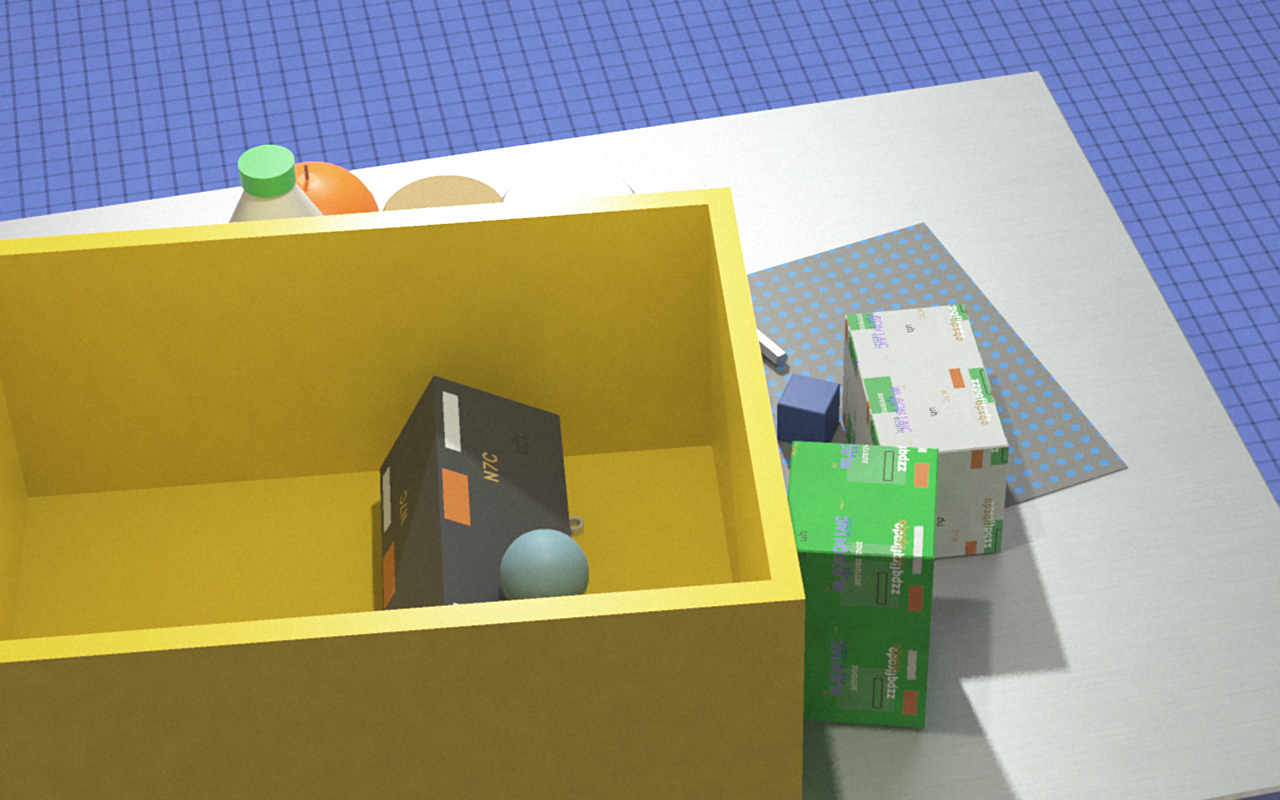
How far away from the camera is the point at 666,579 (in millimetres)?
1501

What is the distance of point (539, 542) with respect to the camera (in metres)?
1.358

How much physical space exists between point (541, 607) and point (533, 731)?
0.236ft

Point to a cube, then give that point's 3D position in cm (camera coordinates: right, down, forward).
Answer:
(808, 410), at (9.2, 0.6, 156.2)

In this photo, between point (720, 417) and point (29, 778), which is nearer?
point (29, 778)

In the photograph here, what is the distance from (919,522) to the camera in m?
1.364

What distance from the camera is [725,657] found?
4.180 feet

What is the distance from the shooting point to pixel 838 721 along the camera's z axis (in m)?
1.427

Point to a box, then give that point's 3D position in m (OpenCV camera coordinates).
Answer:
[865, 578], at (0.107, 0.085, 1.359)

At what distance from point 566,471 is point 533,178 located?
0.748 ft

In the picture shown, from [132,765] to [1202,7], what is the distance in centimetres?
212.3

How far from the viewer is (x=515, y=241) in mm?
1474

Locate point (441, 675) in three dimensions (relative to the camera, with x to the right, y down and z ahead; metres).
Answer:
(-0.088, 0.122, 1.266)

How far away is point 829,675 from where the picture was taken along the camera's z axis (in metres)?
1.406

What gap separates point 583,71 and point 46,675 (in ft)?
6.258

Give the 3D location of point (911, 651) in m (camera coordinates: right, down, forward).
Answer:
(0.131, 0.122, 1.388)

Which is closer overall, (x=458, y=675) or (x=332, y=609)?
(x=458, y=675)

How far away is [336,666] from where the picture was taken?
49.49 inches

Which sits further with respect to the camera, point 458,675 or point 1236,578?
point 1236,578
